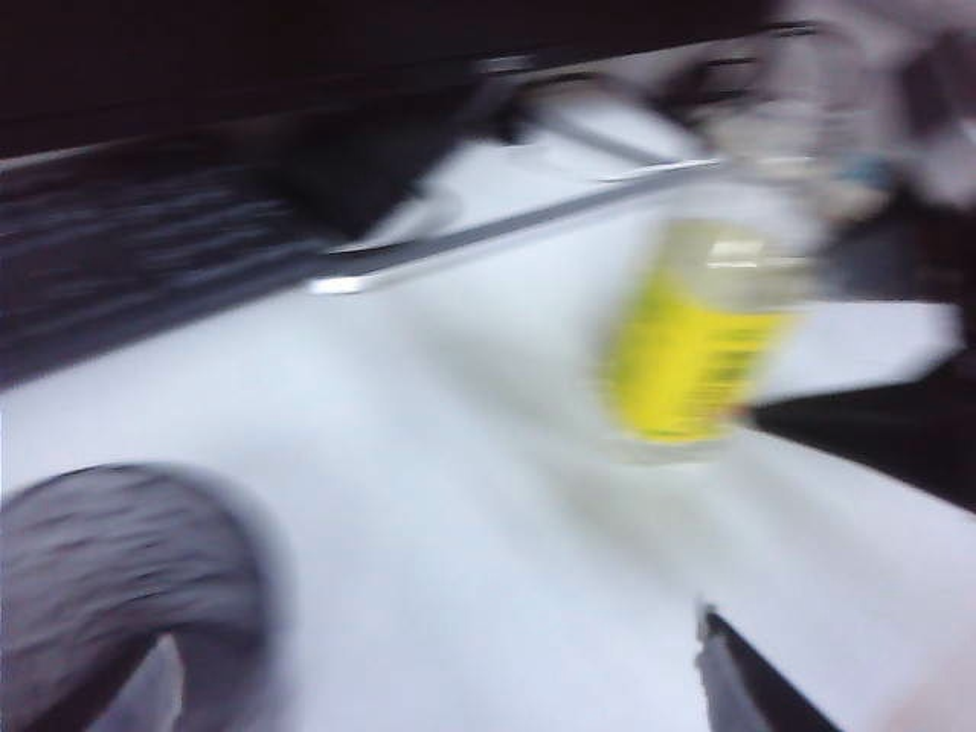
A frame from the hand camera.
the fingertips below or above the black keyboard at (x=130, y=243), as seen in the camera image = below
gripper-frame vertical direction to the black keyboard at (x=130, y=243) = down
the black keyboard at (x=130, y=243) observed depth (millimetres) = 340
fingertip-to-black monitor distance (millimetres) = 289
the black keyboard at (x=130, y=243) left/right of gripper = left
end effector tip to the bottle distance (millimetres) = 195
